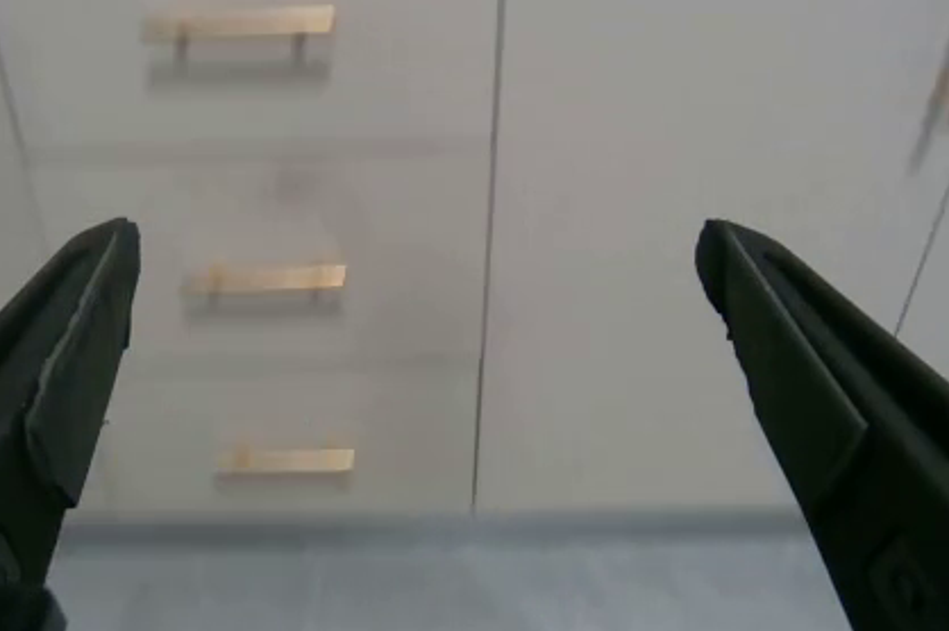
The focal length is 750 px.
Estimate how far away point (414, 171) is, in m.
0.655
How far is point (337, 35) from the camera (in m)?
0.592
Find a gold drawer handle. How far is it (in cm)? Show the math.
Location: (248, 461)
Edge pixels: (219, 461), (353, 461)
Span in the image = 353 - 219 = 134 px
True span ≈ 15.2 cm
Distance = focal length × true span / span in the image = 750 × 15.2 / 134 = 85.1 cm
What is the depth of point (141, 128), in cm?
62.6
